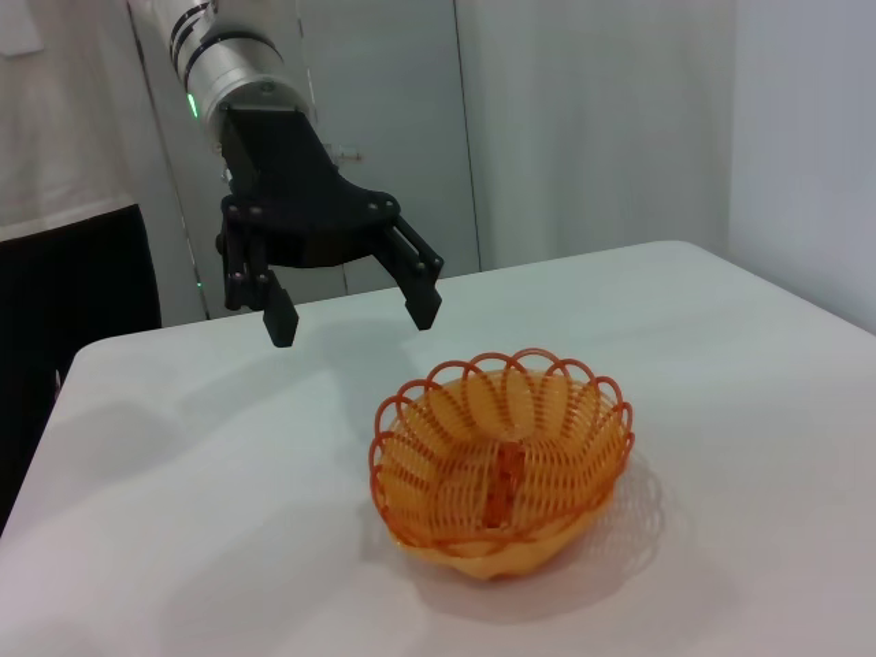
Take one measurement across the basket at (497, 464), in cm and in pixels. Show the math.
Real size ~ 13.6 cm
Edges: (371, 477), (628, 452)
Apparent size = sqrt((628 - 371)**2 + (477 - 452)**2) = 258 px
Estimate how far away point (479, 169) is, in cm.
209.6
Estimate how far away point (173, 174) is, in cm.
202.5
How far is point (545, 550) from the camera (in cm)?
39.0
